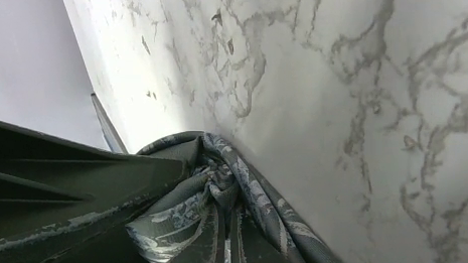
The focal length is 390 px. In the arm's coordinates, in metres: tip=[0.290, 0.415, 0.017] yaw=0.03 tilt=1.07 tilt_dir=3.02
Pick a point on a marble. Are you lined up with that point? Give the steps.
Marble: pixel (372, 53)
Spot straight below the gripper: (230, 210)
Offset right in the picture ≈ 0.043 m
Offset up in the picture ≈ 0.084 m
Picture right, in the arm's axes = (cos(yaw), sin(yaw)) = (cos(0.03), sin(0.03)) = (1.000, 0.030)
Picture up, in the arm's axes = (-sin(yaw), cos(yaw)) = (-0.030, 1.000)
Move = offset right × picture right + offset up × picture up = 0.043 × (1.000, 0.030) + 0.084 × (-0.030, 1.000) = (0.040, 0.085) m
Goal = tip + move = (0.290, 0.415) + (0.040, 0.085) = (0.330, 0.500) m
Distance to move = √(0.040² + 0.085²) = 0.094 m
Lined up (within 0.02 m)? 0.094 ≥ 0.02, so no
